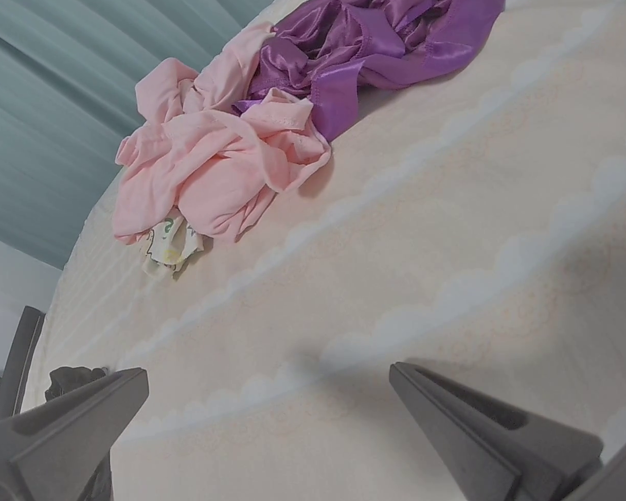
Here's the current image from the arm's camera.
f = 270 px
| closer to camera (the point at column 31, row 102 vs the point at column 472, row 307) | point at column 472, row 307 |
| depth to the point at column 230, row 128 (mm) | 170 |
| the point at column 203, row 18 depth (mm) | 956 |
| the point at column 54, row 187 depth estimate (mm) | 1289 |
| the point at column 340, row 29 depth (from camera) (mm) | 189 |
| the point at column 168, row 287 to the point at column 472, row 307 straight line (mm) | 251 |
